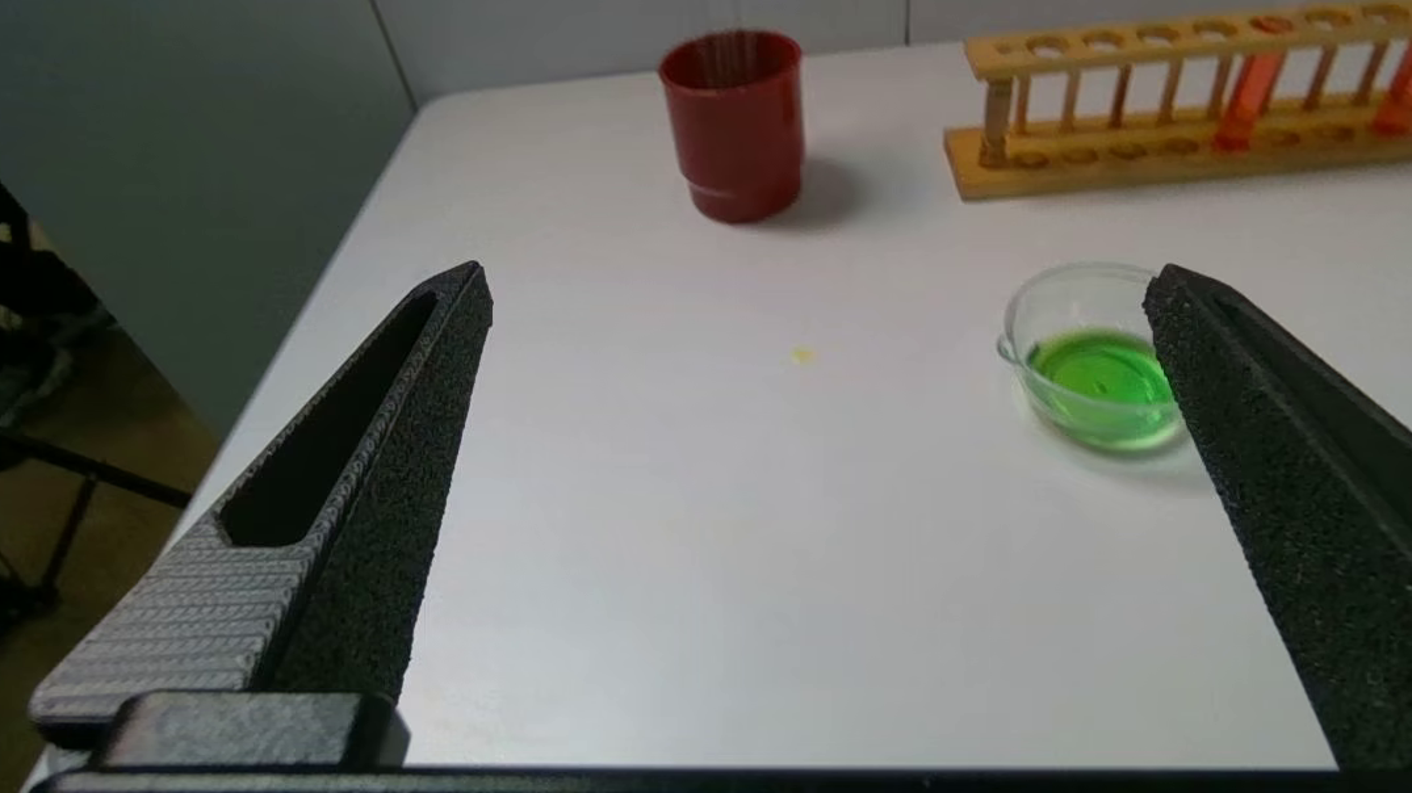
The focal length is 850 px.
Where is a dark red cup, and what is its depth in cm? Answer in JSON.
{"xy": [708, 95], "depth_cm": 45.5}
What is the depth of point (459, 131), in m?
0.62
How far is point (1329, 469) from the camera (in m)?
0.08
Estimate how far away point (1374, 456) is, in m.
0.09
